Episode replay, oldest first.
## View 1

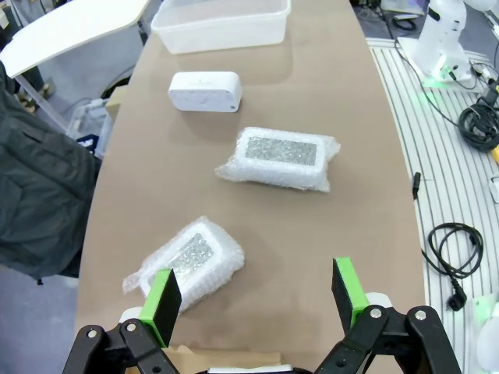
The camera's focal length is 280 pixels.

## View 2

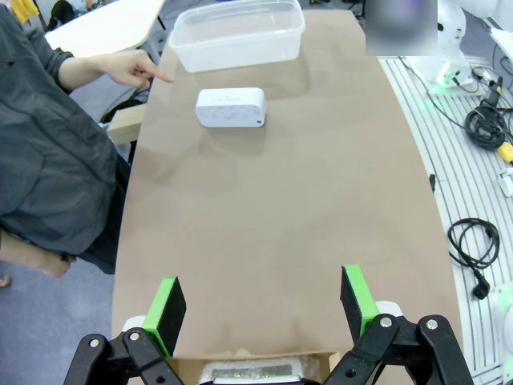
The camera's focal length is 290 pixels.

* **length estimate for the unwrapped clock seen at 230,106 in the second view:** 136 mm
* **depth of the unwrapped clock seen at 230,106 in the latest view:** 537 mm
